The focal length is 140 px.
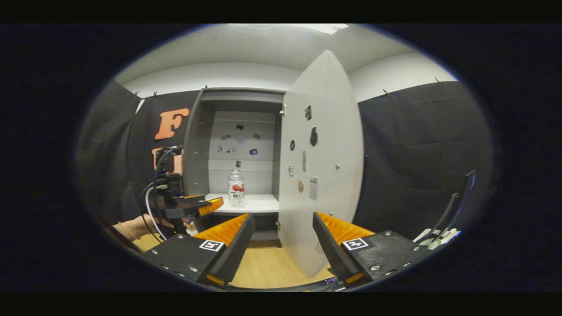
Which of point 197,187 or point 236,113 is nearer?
point 197,187

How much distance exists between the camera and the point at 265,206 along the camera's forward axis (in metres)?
0.650

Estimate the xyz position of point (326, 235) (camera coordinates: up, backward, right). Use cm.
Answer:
(-6.5, -9.0, 3.5)

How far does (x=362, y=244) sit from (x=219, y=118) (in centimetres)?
95.0

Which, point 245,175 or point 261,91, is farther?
point 245,175

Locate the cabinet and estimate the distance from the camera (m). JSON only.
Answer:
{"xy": [198, 145], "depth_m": 0.594}

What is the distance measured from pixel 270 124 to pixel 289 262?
95.9cm

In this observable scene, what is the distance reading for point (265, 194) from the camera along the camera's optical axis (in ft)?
2.946

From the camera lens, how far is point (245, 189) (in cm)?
87.6

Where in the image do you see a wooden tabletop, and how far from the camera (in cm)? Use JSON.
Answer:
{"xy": [263, 266], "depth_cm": 46.0}

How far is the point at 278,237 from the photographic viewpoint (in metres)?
0.623

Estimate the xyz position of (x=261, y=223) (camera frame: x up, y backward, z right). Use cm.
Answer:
(-43.9, -78.6, -13.0)

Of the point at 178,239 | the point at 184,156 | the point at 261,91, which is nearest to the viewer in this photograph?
the point at 178,239

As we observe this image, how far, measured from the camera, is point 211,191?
2.615 ft

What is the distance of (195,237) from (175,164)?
3.668 ft

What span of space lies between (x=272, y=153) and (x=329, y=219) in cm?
86.0

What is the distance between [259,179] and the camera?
918mm

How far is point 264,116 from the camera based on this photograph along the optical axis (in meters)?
0.936

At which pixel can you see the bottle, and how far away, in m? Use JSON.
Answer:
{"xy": [236, 187], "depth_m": 0.585}

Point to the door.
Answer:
[322,166]

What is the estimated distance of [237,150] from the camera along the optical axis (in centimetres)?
86.4
